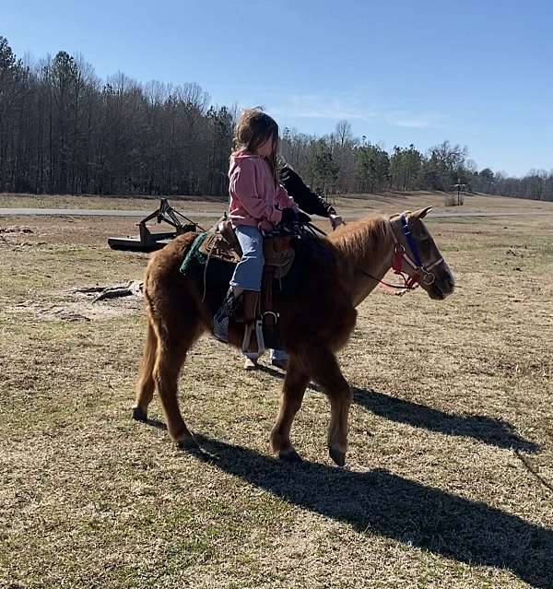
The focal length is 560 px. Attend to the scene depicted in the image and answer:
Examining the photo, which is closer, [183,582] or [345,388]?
[183,582]

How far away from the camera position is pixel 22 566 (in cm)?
300

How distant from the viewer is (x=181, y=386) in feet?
19.1

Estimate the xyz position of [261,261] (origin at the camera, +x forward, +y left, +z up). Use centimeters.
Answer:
(420, 11, 25)

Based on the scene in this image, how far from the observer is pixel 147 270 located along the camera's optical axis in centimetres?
478

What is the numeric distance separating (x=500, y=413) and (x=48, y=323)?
5865 millimetres

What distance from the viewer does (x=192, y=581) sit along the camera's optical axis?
9.69ft

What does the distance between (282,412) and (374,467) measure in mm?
844

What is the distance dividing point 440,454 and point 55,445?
3139mm

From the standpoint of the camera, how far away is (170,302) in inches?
179

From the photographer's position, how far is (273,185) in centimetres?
448

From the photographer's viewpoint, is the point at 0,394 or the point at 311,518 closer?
the point at 311,518

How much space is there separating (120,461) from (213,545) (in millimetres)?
1275

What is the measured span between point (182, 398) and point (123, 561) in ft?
8.21

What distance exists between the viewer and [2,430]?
4555 millimetres

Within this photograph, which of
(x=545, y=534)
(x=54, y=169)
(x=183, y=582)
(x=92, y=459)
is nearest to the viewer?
(x=183, y=582)

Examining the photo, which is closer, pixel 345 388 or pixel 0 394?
pixel 345 388

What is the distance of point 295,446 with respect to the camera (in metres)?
4.70

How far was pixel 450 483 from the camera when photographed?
4211 mm

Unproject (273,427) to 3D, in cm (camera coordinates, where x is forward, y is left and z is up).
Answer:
(477, 3, -114)

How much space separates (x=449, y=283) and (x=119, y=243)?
39.4ft

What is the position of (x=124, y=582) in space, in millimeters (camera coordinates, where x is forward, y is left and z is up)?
(2932, 799, -1515)

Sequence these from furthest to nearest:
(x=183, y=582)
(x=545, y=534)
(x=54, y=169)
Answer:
(x=54, y=169), (x=545, y=534), (x=183, y=582)
